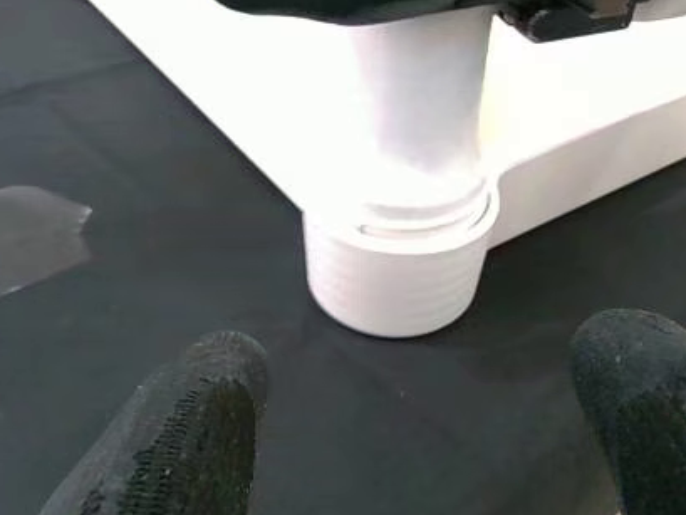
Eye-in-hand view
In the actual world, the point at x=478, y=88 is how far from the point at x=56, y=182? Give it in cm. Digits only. 18.2
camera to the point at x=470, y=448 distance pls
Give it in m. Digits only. 0.181
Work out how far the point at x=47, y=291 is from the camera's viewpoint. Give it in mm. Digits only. 229
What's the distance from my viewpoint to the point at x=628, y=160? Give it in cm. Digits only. 24.8
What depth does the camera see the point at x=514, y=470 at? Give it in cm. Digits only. 17.6
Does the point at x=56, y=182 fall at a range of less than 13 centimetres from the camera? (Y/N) N
